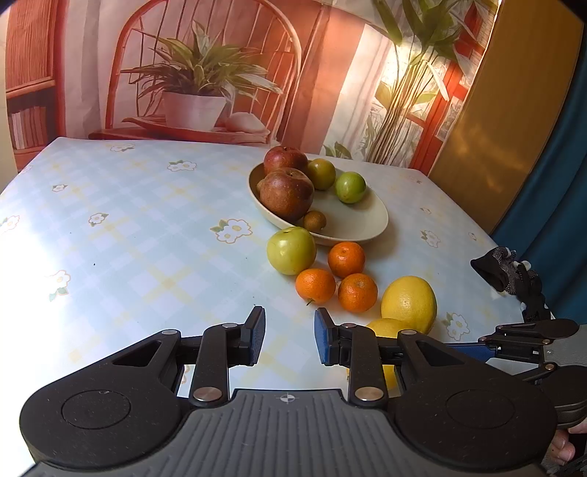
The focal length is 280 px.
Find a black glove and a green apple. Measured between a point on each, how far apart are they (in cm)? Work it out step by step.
Black glove: at (503, 271), depth ≈ 34.9 cm
Green apple: at (290, 250), depth ≈ 24.9 cm
Difference in the image plane ≈ 35.6 cm
Depth difference = 34.9 − 24.9 = 10.0 cm
Distance = √(difference in the image plane² + depth difference²) = √(35.6² + 10.0²) = 37.0 cm
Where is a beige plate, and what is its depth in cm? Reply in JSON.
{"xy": [360, 224], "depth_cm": 37.1}
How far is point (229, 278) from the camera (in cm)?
25.4
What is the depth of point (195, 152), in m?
0.431
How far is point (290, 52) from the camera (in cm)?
47.5
